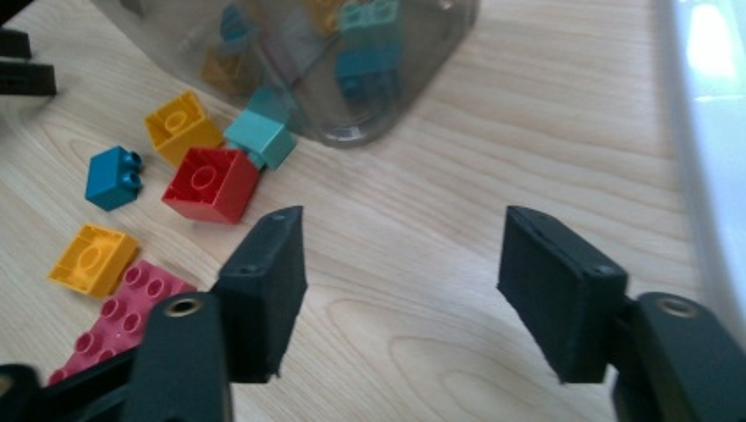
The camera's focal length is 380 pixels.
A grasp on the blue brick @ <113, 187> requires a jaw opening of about 2.8 cm.
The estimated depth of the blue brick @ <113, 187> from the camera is 20.3 cm.
